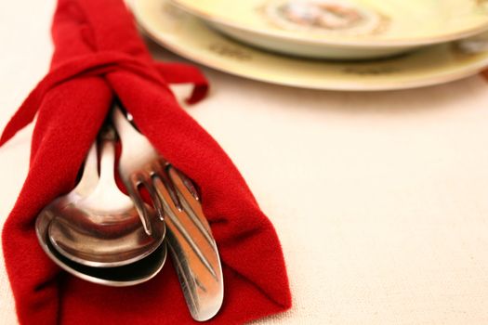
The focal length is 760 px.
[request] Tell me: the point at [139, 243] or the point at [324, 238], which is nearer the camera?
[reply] the point at [139, 243]
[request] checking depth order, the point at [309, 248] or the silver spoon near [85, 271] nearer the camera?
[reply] the silver spoon near [85, 271]
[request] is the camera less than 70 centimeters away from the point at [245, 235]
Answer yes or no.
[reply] yes
